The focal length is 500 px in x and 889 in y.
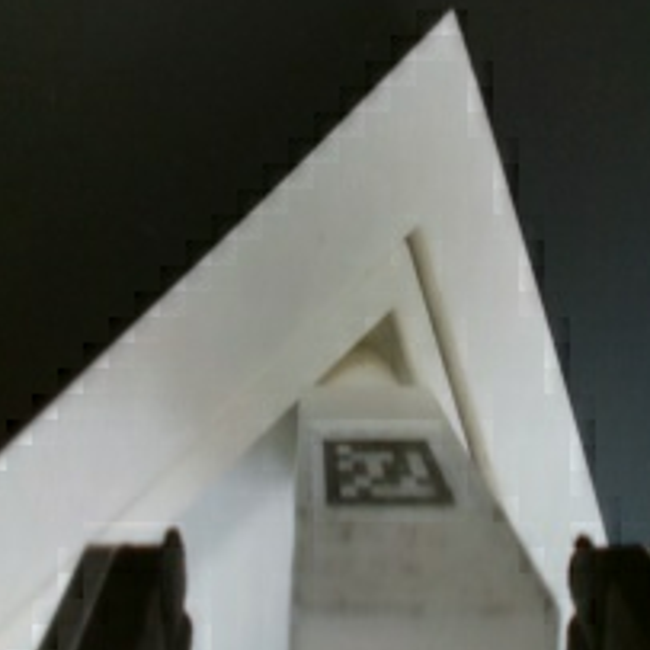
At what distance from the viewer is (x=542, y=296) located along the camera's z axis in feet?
0.469

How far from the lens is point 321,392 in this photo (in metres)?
0.115

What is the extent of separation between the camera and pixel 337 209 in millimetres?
111

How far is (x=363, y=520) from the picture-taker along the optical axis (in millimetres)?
64

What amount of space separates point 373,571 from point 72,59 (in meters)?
0.117

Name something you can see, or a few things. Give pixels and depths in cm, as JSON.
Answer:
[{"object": "leg", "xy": [382, 488], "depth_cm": 7.1}]

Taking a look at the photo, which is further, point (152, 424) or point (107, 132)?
point (107, 132)

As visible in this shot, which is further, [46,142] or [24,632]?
[46,142]

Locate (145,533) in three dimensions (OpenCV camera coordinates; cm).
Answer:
(-4.0, 2.6, 11.5)

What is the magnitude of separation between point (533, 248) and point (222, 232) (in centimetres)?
8.7

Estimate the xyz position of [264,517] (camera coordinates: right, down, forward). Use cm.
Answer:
(-1.7, 3.0, 14.4)

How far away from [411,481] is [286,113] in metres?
0.082

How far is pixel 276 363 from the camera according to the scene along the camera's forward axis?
0.113m

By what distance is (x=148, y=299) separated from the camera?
14.0 cm

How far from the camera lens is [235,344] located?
0.369 feet

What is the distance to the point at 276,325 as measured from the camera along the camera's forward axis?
11.3 centimetres
